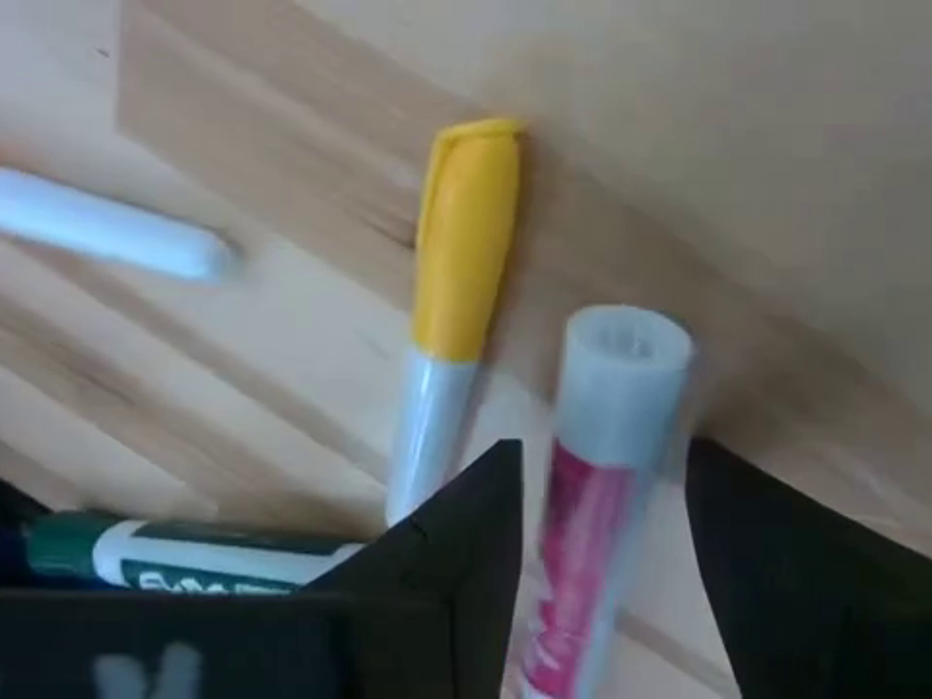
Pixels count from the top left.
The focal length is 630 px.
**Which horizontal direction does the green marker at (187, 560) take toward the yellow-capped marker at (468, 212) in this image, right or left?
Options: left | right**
right

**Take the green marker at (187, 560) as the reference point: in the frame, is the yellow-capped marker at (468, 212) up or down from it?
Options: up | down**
up

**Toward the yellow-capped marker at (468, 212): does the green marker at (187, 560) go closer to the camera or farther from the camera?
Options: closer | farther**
closer

